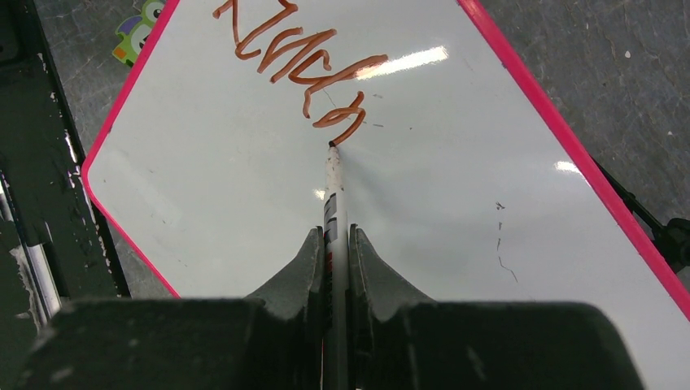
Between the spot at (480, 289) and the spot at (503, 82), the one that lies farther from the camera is the spot at (480, 289).
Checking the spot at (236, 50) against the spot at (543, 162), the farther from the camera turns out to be the spot at (236, 50).
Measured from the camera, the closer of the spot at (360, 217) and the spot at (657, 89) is the spot at (360, 217).
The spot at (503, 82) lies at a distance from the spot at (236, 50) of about 5.1 inches.
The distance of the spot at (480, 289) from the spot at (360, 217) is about 2.8 inches.
